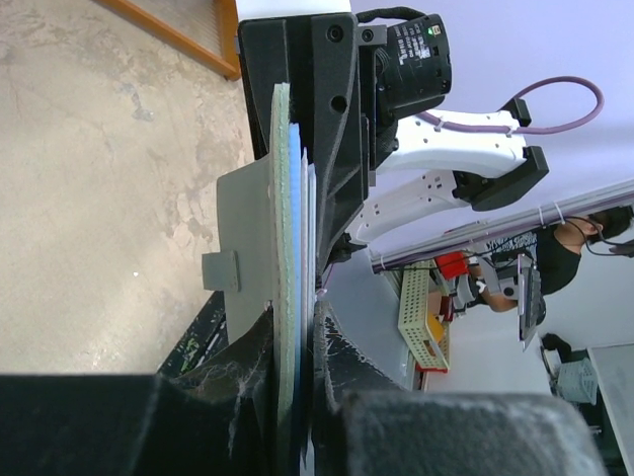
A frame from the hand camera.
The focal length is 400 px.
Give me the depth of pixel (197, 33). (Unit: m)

0.703 m

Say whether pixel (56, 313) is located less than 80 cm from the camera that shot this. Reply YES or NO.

YES

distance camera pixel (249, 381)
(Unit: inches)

3.1 in

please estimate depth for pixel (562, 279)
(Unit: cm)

165.5 cm

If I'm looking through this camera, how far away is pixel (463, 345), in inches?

128.4 in

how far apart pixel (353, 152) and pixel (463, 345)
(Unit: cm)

341.6 cm

